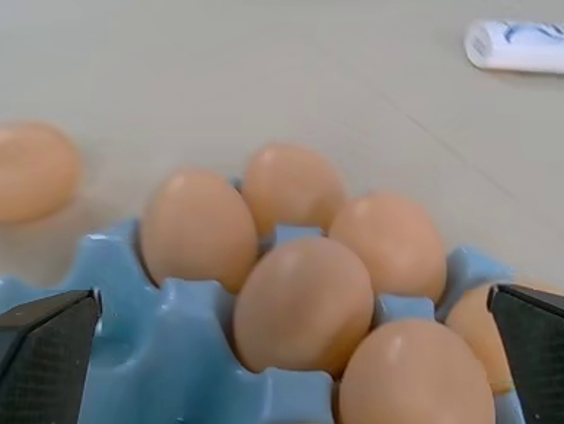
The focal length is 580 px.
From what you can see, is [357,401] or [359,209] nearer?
[357,401]

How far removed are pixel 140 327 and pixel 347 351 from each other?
0.068 meters

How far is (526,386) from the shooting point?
3.54 inches

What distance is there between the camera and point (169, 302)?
0.584 ft

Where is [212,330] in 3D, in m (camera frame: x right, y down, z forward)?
(-0.022, 0.036, 0.175)

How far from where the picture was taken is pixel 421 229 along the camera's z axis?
20.8cm

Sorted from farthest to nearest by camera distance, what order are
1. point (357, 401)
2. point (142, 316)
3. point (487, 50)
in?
point (487, 50) → point (142, 316) → point (357, 401)

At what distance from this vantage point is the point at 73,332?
87mm

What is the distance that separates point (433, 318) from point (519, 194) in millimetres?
160

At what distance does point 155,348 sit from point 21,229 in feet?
0.376

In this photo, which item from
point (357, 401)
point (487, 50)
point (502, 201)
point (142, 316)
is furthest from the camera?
point (487, 50)

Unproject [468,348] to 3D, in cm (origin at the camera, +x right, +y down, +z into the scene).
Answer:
(5.2, 3.8, 15.8)

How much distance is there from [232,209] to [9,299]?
0.080 meters

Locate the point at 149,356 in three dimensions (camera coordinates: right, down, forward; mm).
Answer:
(-40, 44, 171)

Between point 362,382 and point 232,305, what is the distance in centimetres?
5.4

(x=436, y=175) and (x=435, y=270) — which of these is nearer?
(x=435, y=270)

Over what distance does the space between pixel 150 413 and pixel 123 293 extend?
0.150 ft

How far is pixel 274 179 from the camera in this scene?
227 millimetres

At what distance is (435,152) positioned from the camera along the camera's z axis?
34.4 centimetres

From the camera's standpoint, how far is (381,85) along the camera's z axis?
41.6 cm

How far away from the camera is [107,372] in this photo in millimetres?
166

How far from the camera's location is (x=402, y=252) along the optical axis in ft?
0.653
